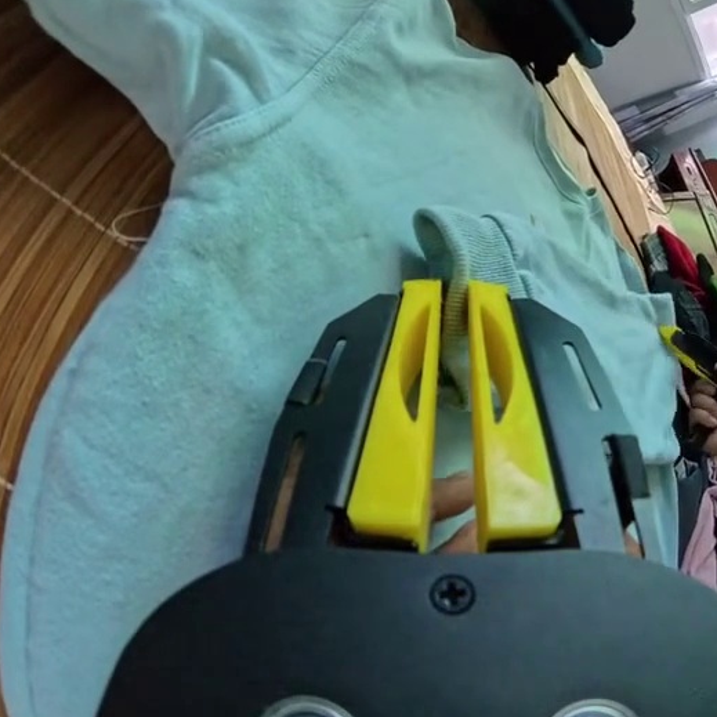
depth reading for the spot at pixel (677, 90): 173.9 centimetres
depth reading for the spot at pixel (539, 101): 37.6 centimetres
depth reading for the spot at pixel (274, 328): 14.3 centimetres
